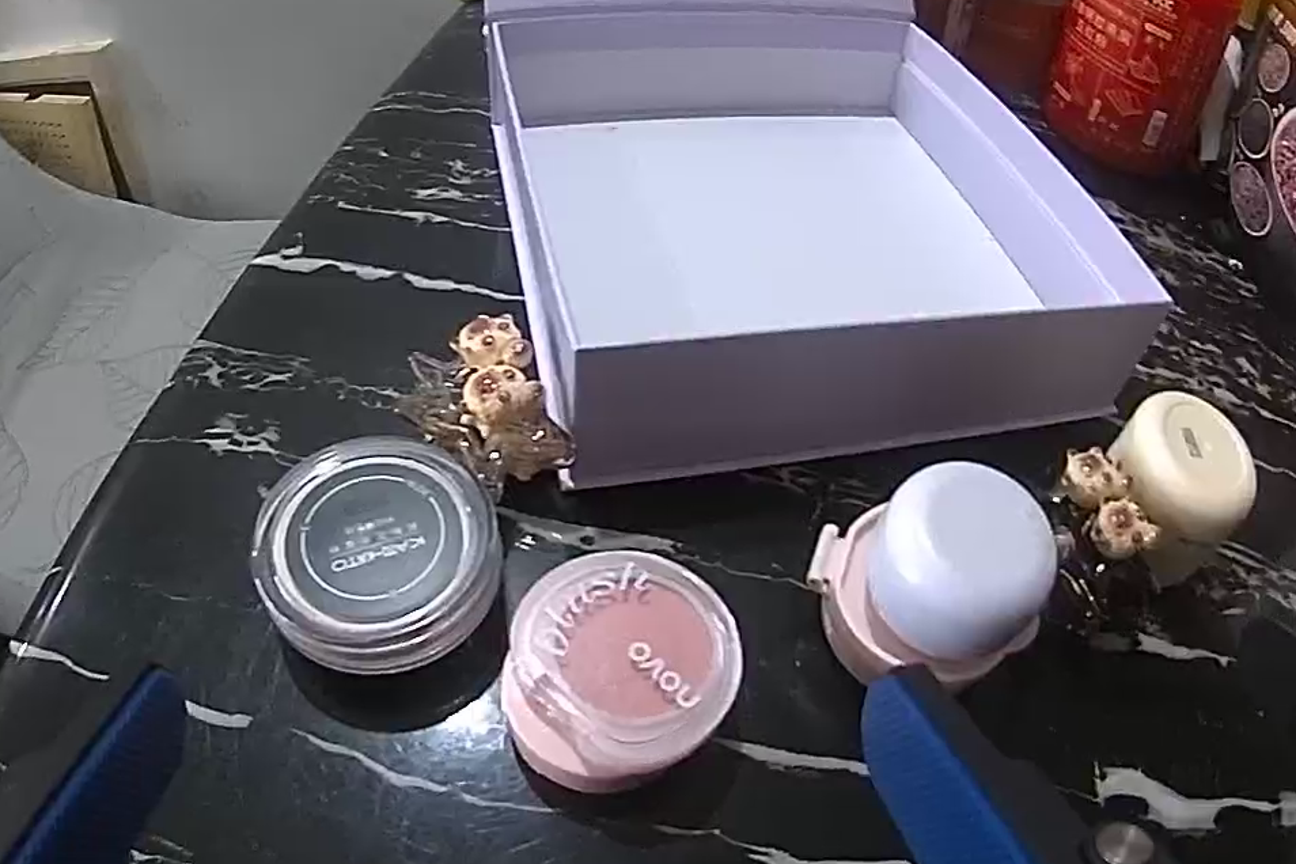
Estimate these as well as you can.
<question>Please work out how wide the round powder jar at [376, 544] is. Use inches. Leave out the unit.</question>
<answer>2.5</answer>
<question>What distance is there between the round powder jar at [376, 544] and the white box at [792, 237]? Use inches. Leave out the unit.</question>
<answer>8.7</answer>
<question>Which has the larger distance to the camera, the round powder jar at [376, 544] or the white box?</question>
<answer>white box</answer>
